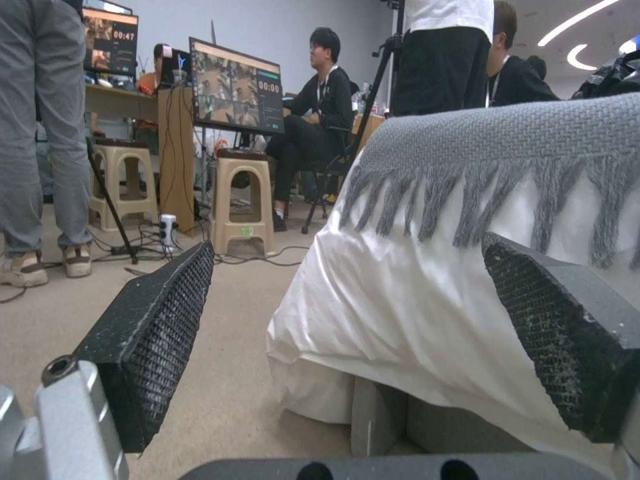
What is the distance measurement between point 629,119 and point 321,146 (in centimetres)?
285.4

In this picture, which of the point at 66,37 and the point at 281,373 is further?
the point at 66,37

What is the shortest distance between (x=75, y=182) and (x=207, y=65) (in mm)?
1155

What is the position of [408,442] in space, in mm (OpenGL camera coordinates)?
(227, -395, -825)

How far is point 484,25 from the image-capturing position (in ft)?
4.307

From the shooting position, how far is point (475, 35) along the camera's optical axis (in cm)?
129.7

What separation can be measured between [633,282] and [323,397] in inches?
23.00

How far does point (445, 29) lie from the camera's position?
1293 millimetres

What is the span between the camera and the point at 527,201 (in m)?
0.454

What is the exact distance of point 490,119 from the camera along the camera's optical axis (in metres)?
0.531

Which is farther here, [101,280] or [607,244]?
[101,280]

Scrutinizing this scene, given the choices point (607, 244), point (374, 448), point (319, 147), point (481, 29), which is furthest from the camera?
point (319, 147)

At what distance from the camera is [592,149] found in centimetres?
41.5

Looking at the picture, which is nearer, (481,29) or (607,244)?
(607,244)

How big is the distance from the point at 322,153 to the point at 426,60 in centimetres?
190.6

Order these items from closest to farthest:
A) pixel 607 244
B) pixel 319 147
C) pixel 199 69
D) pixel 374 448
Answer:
pixel 607 244 < pixel 374 448 < pixel 199 69 < pixel 319 147

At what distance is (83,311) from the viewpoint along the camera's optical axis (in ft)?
4.208

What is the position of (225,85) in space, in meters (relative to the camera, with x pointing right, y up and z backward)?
(-0.715, 0.868, -2.431)

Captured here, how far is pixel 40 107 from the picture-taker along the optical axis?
1.416 meters

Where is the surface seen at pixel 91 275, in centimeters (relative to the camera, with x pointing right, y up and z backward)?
(-113.9, -13.9, -158.7)

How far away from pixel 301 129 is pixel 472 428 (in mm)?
2715

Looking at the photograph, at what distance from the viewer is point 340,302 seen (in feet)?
2.093

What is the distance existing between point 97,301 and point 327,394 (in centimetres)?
114.6
